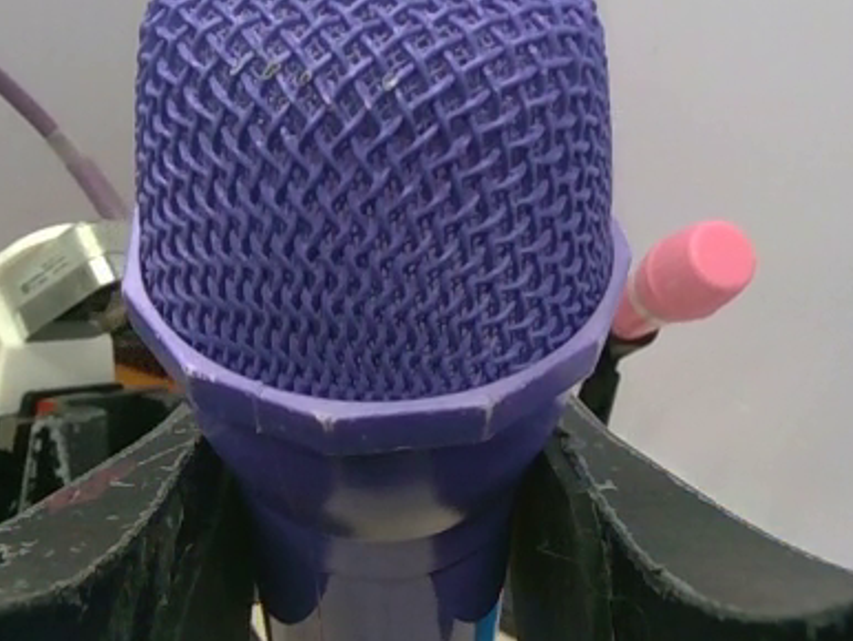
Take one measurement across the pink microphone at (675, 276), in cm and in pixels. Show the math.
True size ≈ 4.2 cm
Endpoints: (660, 242), (694, 319)
Size in pixels = √((694 − 660)² + (319 − 242)²) = 84 px
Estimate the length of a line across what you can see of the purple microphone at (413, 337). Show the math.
True size ≈ 4.2 cm
Endpoints: (135, 320), (599, 349)
Size in pixels = √((599 − 135)² + (349 − 320)²) = 465 px
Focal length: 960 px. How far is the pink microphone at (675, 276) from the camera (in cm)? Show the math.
Depth = focal length × true size ÷ size in pixels = 960 × 4.2 ÷ 84 = 48.0 cm
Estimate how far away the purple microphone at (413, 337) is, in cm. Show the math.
Depth = focal length × true size ÷ size in pixels = 960 × 4.2 ÷ 465 = 8.7 cm
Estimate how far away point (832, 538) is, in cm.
70.6
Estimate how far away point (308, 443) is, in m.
0.08
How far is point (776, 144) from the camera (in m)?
0.71
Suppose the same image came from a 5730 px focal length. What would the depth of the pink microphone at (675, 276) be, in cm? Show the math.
Depth = focal length × true size ÷ size in pixels = 5730 × 4.2 ÷ 84 = 286.5 cm
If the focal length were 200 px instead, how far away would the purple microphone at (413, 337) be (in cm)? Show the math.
Depth = focal length × true size ÷ size in pixels = 200 × 4.2 ÷ 465 = 1.8 cm
